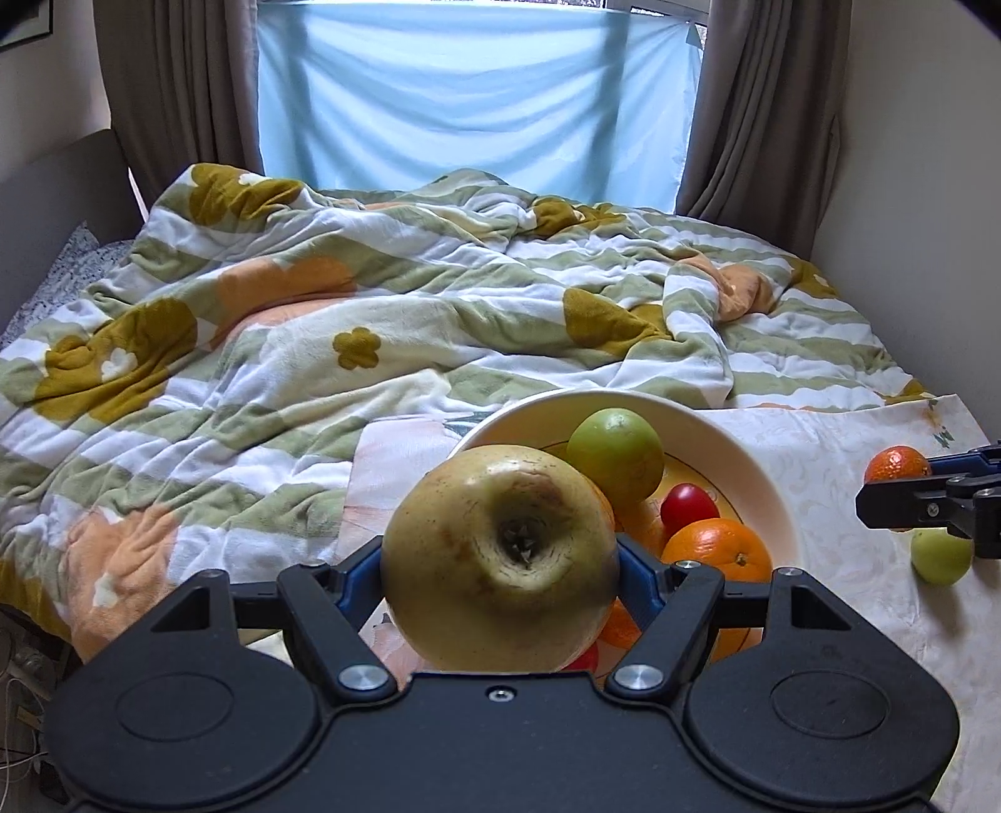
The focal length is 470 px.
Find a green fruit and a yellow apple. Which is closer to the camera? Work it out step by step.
Green fruit: pixel (613, 447), depth ≈ 22.2 cm
Yellow apple: pixel (498, 551), depth ≈ 10.8 cm
Comparison: 10.8 < 22.2
Answer: yellow apple
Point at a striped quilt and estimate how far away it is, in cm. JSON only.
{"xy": [186, 413], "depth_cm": 54.2}
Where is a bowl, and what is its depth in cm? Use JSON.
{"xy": [540, 421], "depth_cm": 26.1}
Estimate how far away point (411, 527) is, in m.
0.113
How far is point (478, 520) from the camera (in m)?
0.109
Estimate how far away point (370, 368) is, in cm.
58.4
